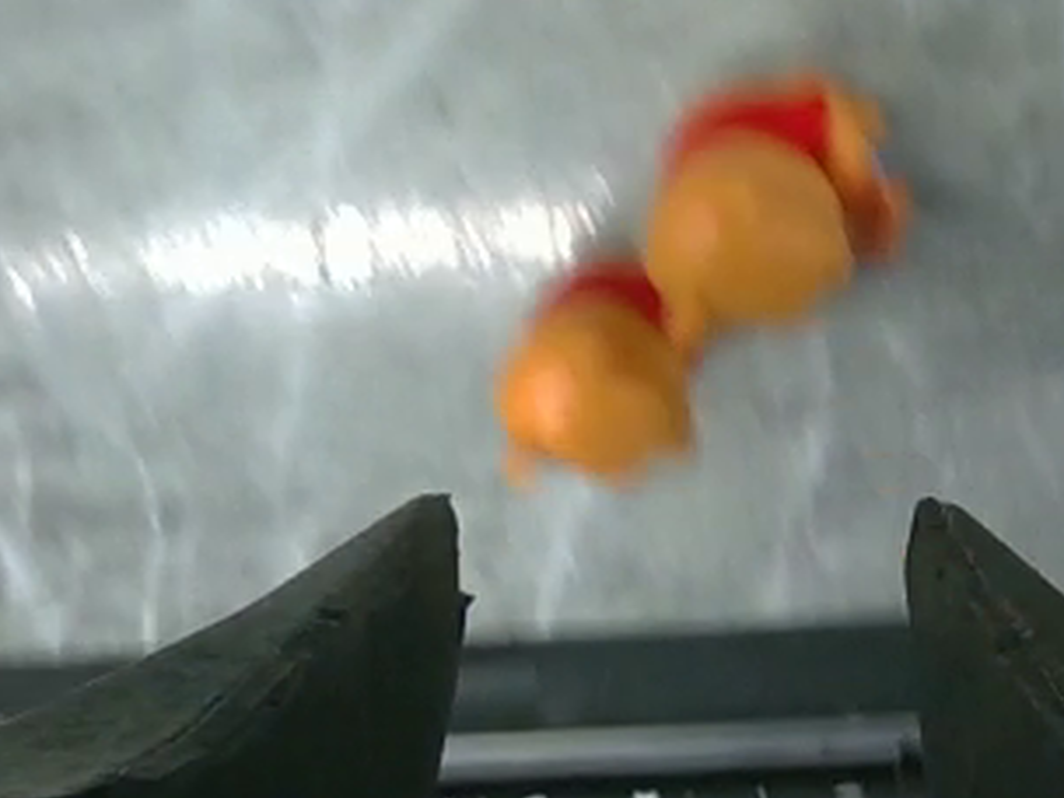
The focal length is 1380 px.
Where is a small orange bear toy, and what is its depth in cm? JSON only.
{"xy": [589, 400], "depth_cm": 17.6}
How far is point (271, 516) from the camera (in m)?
0.241
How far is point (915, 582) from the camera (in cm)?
14.6
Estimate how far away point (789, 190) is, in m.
0.171
